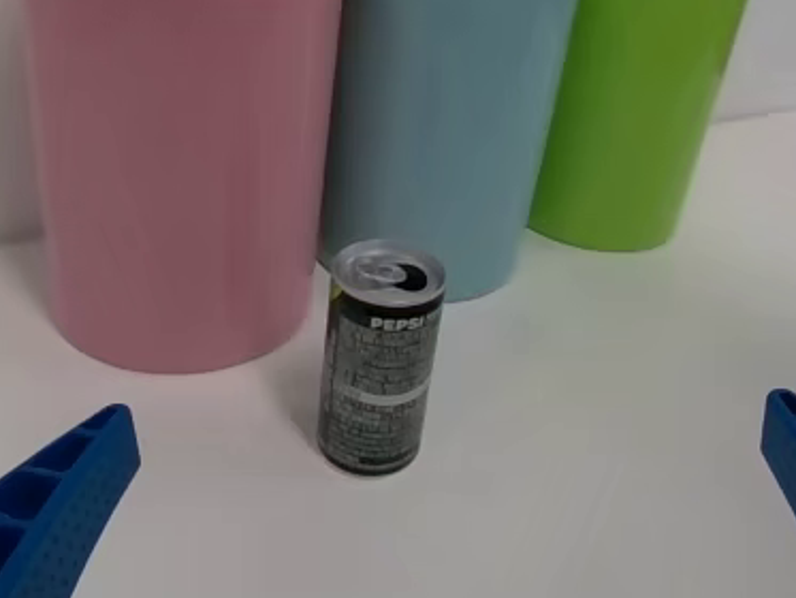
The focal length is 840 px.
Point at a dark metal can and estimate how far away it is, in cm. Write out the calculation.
Location: (383, 357)
Edges: (371, 474), (390, 242)
Span in pixels = sqrt((390 - 371)**2 + (474 - 242)**2) = 233 px
True span ~ 11.1 cm
Depth = focal length * true span / span in pixels = 840 * 11.1 / 233 = 40.0 cm
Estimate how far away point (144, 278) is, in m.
0.424
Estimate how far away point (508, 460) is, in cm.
42.5
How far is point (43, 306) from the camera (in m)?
0.488
